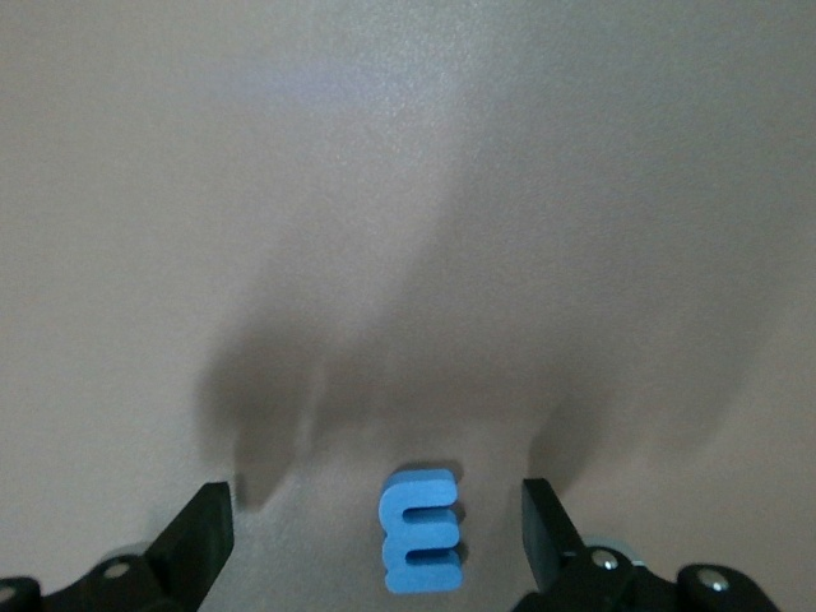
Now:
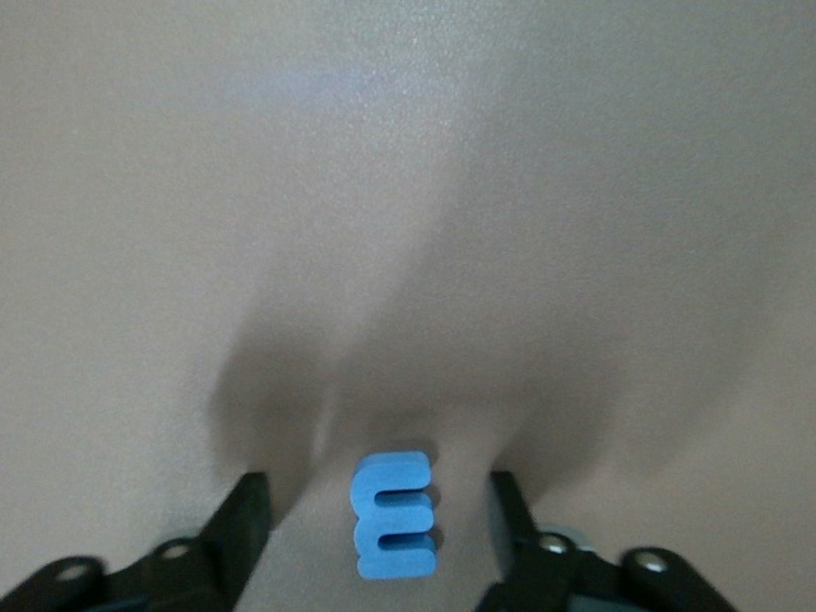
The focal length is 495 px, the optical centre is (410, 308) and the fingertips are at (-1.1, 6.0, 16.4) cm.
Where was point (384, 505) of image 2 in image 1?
[411, 522]
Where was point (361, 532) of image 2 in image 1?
[389, 548]
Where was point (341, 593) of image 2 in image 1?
[368, 606]
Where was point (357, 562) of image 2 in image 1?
[385, 577]
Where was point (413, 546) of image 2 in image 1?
[439, 561]
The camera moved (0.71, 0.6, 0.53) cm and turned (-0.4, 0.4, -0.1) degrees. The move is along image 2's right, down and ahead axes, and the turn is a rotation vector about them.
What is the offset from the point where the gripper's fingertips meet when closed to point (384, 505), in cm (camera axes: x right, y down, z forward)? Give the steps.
Match in image 1: (411, 522)
Lens distortion: small
Without the rotation = (411, 522) rotated by (0.4, -0.4, 0.1) degrees = (407, 518)
Disparity in x = 407 - 384 = 23 px
Pixels from centre = 407 - 410 = -3 px
Depth = (focal length * move right - pixels from centre * move ahead) / disparity = (495 * 0.71 - (-3) * 0.53) / 23 = (351.45 - (-1.59)) / 23 = 353.04 / 23 = 15.3 cm
Right of the camera = (x - centre x) * depth / focal length = (384 - 410) * 15.3 / 495 = -0.8 cm
Down from the camera = (y - centre y) * depth / focal length = (505 - 308) * 15.3 / 495 = 6.1 cm
From the fingertips = (right, down, depth) - fingertips = (-0.8, 6.1, 15.3) - (-1.1, 6.0, 16.4) = (0.3, 0.1, -1.1) cm
Would the fingertips close on that exact spot? yes
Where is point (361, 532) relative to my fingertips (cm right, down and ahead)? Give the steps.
Match in image 1: (389, 548)
Lens distortion: small
Without the rotation = (389, 548) rotated by (0.4, -0.4, 0.1) degrees = (385, 544)
Disparity in x = 385 - 361 = 24 px
Pixels from centre = 385 - 410 = -25 px
Depth = (focal length * move right - pixels from centre * move ahead) / disparity = (495 * 0.71 - (-25) * 0.53) / 24 = (351.45 - (-13.25)) / 24 = 364.7 / 24 = 15.2 cm
Right of the camera = (x - centre x) * depth / focal length = (361 - 410) * 15.2 / 495 = -1.5 cm
Down from the camera = (y - centre y) * depth / focal length = (532 - 308) * 15.2 / 495 = 6.9 cm
From the fingertips = (right, down, depth) - fingertips = (-1.5, 6.9, 15.2) - (-1.1, 6.0, 16.4) = (-0.4, 0.9, -1.2) cm
Would the fingertips close on that exact spot? yes
